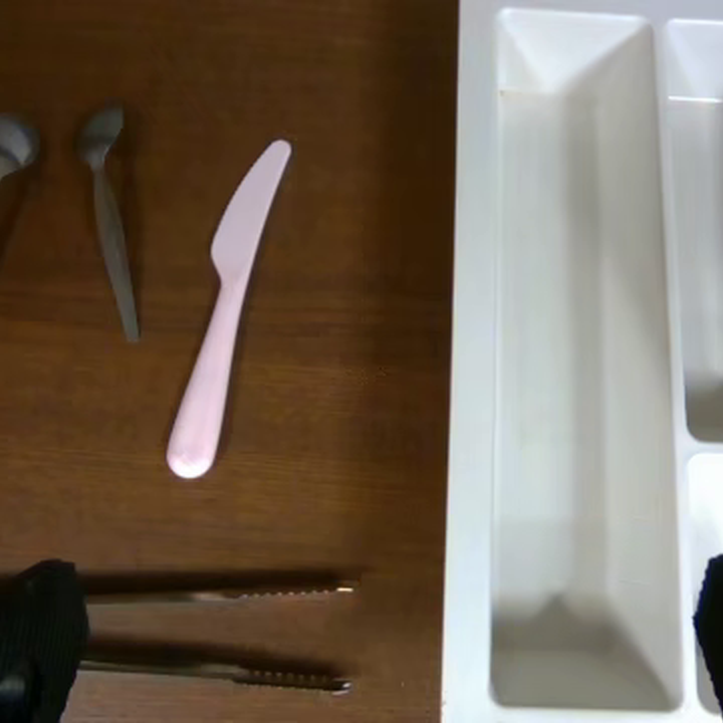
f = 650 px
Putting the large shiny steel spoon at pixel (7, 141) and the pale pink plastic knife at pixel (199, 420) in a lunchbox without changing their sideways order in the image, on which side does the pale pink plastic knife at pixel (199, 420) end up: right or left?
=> right
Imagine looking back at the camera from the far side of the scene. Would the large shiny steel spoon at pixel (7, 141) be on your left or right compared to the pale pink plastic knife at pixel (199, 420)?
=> right
